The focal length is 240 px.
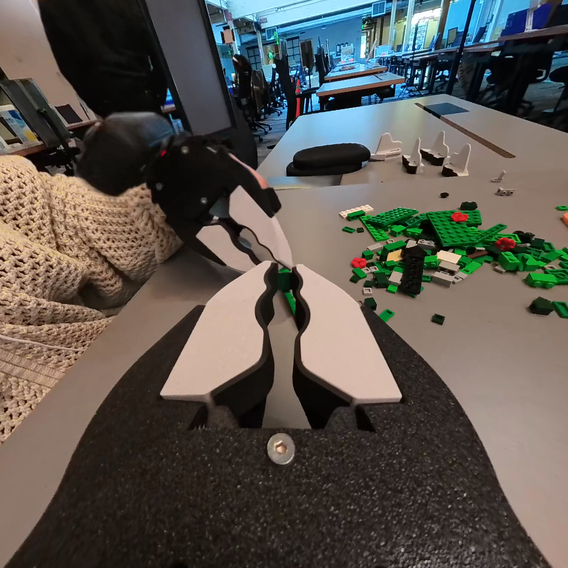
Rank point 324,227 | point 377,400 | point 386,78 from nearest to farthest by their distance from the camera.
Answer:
point 377,400
point 324,227
point 386,78

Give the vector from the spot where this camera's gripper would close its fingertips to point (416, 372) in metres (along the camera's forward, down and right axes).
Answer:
(-0.074, 0.035, 0.038)

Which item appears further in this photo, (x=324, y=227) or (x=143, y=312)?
(x=324, y=227)

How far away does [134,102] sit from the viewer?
94.5cm

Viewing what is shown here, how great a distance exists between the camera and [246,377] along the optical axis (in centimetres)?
6.7

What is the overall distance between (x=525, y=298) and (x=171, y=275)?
0.368 meters

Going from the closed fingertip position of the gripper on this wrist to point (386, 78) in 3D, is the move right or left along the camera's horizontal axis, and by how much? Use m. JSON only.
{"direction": "right", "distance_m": 0.931}

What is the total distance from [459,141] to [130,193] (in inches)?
30.61

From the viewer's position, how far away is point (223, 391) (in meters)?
0.064

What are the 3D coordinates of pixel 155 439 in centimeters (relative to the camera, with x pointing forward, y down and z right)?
(5.4, 3.5, -2.9)

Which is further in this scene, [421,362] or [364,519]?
[421,362]

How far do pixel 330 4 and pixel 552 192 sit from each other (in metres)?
7.198

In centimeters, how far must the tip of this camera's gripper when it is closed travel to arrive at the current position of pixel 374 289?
13.2

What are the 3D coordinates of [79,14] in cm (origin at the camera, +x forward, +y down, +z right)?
(72.9, -82.5, -62.6)

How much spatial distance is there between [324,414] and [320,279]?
5.7 centimetres

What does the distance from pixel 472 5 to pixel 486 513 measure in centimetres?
501.1

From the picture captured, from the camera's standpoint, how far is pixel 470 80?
3581 mm

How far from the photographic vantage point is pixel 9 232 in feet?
0.739

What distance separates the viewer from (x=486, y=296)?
0.212 meters

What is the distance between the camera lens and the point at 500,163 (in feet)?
1.589

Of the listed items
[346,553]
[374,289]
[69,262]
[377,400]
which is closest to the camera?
[346,553]

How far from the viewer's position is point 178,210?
8.68 inches

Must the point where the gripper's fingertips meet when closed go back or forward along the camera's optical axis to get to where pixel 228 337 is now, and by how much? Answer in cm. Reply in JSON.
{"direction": "back", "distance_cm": 6.3}

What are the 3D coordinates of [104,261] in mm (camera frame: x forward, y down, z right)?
(310, -29, -233)

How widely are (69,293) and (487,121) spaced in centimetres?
109.6

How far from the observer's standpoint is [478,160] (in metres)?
0.513

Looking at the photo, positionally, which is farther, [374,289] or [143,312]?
[143,312]
